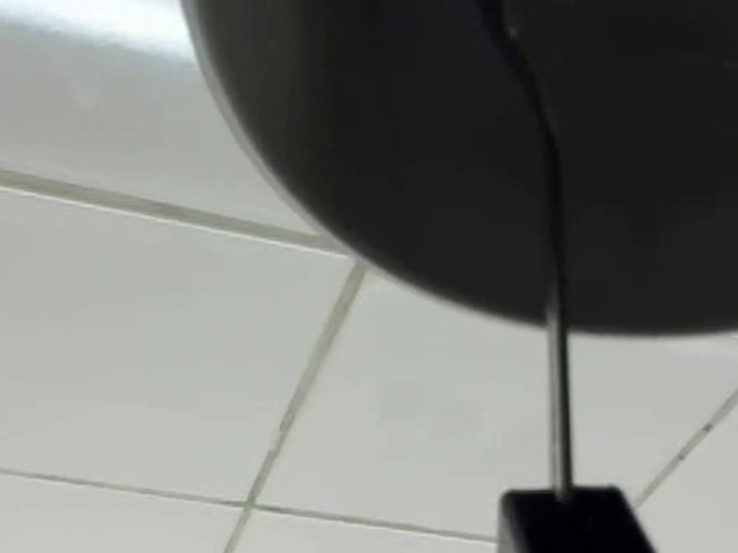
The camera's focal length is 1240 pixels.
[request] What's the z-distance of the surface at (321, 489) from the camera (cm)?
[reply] Looking through the camera, the surface at (321, 489) is about 35.7 cm away.
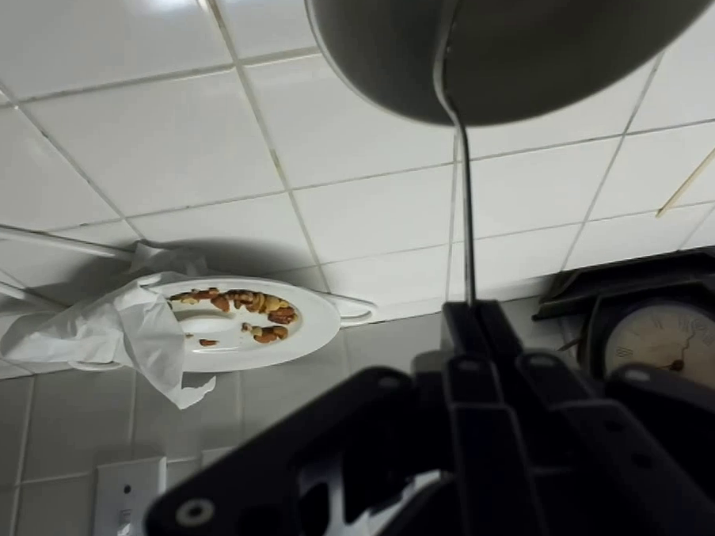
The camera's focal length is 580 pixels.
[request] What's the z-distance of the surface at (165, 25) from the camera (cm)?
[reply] Looking through the camera, the surface at (165, 25) is about 26.7 cm away.
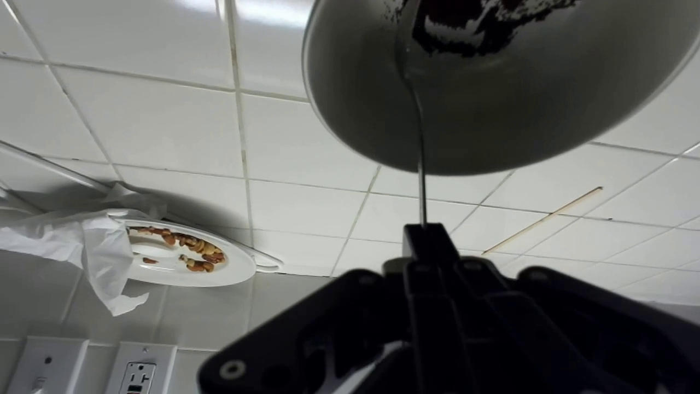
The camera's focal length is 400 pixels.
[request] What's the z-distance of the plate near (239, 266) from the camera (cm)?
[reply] Looking through the camera, the plate near (239, 266) is about 49.5 cm away.
